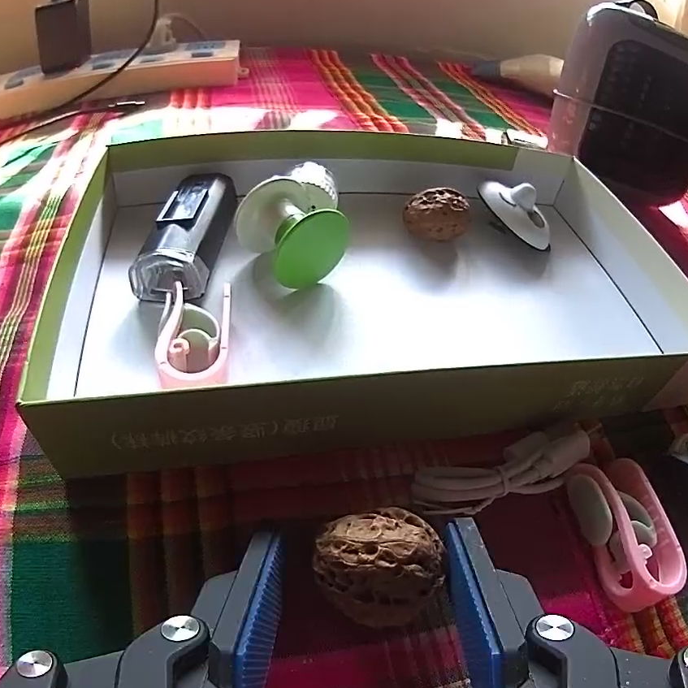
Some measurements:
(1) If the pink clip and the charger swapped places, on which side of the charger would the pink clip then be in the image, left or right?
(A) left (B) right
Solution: A
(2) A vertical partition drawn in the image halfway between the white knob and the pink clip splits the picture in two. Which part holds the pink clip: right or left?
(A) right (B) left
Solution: B
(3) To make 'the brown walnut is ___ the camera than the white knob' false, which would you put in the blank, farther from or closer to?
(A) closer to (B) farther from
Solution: B
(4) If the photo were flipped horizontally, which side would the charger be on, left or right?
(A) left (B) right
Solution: B
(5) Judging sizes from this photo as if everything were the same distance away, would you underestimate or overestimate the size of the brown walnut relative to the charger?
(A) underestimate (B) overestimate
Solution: B
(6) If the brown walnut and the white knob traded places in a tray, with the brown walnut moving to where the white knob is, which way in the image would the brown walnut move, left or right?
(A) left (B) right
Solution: B
